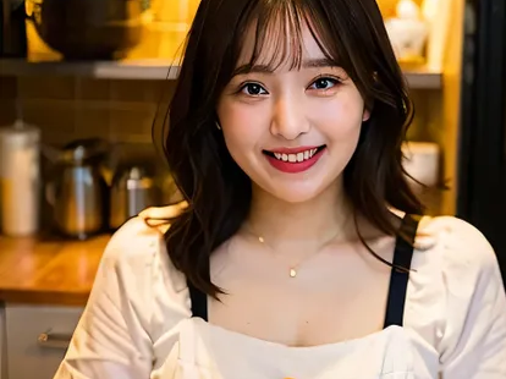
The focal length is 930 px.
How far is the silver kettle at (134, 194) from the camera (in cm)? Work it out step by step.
Edges: (150, 160), (110, 229)
Physical size ≈ 20.7 cm
Size in the image = √((150 - 110)² + (229 - 160)²) = 80 px
Depth = focal length × physical size / size in the image = 930 × 20.7 / 80 = 240.6 cm
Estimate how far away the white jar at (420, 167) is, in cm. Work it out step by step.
Edges: (423, 142), (423, 187)
Physical size ≈ 11.0 cm
Size in the image = 187 - 142 = 45 px
Depth = focal length × physical size / size in the image = 930 × 11.0 / 45 = 227.3 cm
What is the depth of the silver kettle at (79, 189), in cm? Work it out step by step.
Edges: (78, 140), (80, 239)
Physical size ≈ 25.6 cm
Size in the image = √((80 - 78)² + (239 - 140)²) = 99 px
Depth = focal length × physical size / size in the image = 930 × 25.6 / 99 = 240.5 cm
